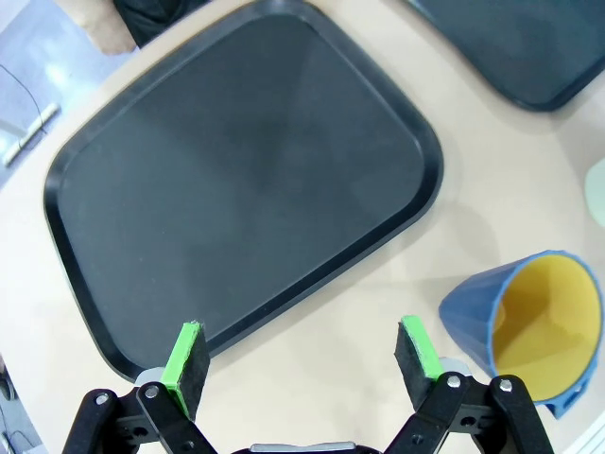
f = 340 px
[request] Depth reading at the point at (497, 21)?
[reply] Close to 27.0 centimeters.
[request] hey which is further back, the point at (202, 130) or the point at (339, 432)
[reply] The point at (202, 130) is the farther one.
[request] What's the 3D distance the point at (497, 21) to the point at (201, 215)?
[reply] Just about 35.9 centimeters.
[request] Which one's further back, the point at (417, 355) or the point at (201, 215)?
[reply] The point at (201, 215) lies farther out.
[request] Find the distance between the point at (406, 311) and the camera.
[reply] 25.3 centimeters from the camera.
